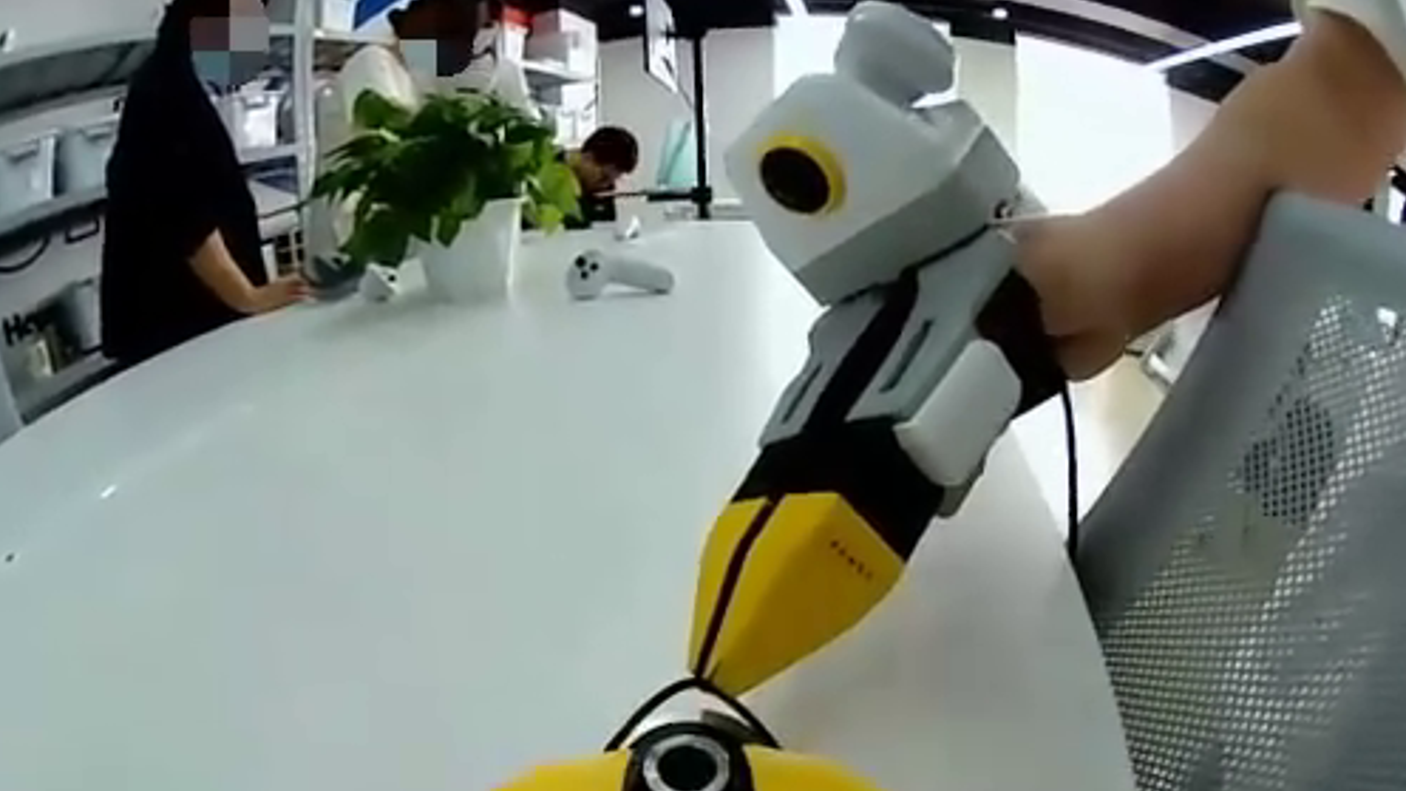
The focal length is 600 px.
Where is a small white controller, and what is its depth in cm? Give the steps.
Pixel: (593, 270)
Endpoints: (568, 275), (670, 275)
Size in the image = 670 - 568 = 102 px
Real size ~ 12.1 cm
Depth = focal length * real size / size in the image = 600 * 12.1 / 102 = 71.2 cm
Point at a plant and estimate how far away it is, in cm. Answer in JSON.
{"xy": [418, 171], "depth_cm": 59.1}
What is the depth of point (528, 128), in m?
0.643
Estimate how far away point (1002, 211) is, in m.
0.144
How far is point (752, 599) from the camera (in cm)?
12.6
